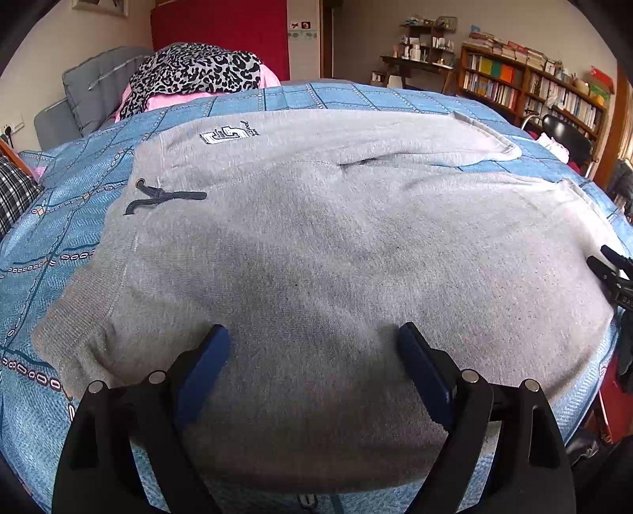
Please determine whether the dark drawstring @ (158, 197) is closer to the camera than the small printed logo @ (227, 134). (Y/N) Y
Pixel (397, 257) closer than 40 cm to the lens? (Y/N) Y
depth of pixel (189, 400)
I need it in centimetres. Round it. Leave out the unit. 6
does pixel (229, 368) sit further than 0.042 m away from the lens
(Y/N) Y
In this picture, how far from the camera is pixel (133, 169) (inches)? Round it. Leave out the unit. 8
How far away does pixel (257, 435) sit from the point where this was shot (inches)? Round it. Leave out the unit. 3
